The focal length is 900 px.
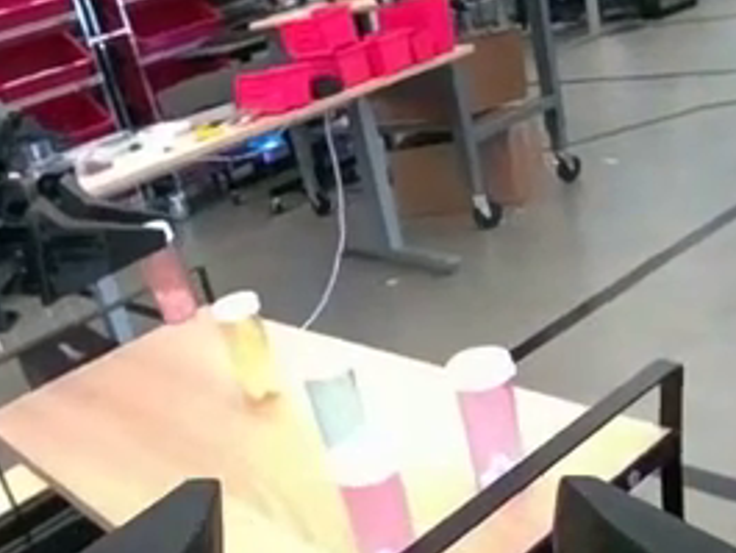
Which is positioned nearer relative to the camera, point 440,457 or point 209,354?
point 440,457

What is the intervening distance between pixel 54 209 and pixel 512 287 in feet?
8.932

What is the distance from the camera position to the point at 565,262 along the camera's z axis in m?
3.264

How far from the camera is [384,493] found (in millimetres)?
321

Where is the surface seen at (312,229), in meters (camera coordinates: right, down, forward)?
(-0.275, -0.216, 4.307)

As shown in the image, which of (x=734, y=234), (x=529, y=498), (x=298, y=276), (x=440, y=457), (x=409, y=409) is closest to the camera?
(x=529, y=498)

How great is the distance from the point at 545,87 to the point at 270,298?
4.890ft

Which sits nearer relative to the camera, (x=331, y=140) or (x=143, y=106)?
(x=331, y=140)

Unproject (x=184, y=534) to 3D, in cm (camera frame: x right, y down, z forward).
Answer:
(-1.8, 2.5, 8.3)

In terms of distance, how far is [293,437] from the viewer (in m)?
0.477

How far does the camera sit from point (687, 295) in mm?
2790

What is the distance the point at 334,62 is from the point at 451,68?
0.642m

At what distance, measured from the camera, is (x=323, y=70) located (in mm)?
3028

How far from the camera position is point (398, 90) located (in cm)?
377.2

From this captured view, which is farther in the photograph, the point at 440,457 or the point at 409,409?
the point at 409,409

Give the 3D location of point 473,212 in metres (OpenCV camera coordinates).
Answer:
(0.424, -0.255, 3.797)

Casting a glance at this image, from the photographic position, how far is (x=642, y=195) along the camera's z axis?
3720 mm

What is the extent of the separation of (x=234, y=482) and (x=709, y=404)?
1.987 m

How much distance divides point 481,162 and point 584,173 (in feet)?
1.993

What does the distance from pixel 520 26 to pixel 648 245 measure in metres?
1.323

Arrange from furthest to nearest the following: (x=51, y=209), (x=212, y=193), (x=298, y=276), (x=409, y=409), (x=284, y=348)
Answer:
(x=212, y=193) → (x=298, y=276) → (x=284, y=348) → (x=51, y=209) → (x=409, y=409)

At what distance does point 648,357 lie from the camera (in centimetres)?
249.5

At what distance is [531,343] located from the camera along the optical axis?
2.718 metres
